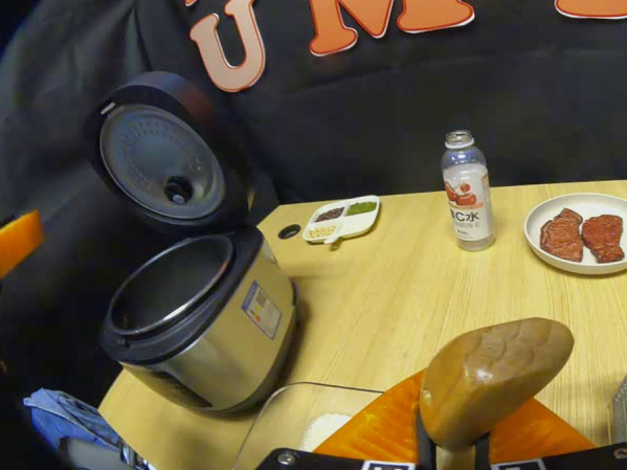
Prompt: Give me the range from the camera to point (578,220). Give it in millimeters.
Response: The depth is 398 millimeters.

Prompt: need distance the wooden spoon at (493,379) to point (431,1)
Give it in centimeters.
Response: 69.2 centimeters or so.

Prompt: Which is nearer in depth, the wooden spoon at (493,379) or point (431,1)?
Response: The wooden spoon at (493,379) is closer.

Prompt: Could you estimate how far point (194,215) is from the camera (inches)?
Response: That's 18.8 inches.

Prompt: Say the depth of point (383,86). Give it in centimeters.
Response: The depth is 63.8 centimeters.

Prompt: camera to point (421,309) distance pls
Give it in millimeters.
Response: 416 millimeters from the camera.

